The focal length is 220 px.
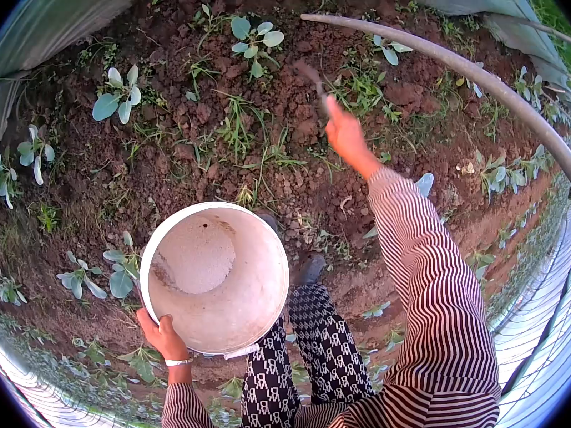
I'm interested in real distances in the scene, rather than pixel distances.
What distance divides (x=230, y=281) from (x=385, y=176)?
0.52 meters

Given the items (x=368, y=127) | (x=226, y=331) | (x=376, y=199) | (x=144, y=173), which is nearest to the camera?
(x=376, y=199)

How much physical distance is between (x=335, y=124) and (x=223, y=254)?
1.597 ft

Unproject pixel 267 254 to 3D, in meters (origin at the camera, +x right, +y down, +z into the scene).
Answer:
(-0.042, 0.096, 0.512)

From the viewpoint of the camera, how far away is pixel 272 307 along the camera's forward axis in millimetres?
472

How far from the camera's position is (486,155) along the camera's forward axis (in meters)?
0.78

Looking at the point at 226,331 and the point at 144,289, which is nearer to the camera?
the point at 144,289

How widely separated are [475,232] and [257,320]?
56.45 inches

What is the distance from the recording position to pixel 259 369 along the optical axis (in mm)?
351

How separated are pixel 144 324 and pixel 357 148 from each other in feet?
1.72

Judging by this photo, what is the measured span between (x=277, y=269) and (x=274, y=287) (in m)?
0.04

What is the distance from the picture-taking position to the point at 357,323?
1.27 meters

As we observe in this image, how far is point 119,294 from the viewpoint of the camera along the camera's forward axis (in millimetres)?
570

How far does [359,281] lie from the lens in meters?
1.00

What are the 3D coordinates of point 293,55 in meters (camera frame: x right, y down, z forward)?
(0.023, -0.450, 0.505)

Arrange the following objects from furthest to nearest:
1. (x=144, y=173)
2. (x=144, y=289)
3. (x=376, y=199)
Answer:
1. (x=144, y=173)
2. (x=376, y=199)
3. (x=144, y=289)

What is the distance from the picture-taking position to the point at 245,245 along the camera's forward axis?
1.908 ft

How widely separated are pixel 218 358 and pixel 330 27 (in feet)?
5.77

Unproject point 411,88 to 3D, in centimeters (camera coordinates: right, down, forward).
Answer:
(44.5, -43.5, 57.8)

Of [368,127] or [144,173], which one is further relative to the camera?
[368,127]

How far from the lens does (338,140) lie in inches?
16.22

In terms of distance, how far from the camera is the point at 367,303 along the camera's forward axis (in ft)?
3.43

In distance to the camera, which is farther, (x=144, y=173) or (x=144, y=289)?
(x=144, y=173)
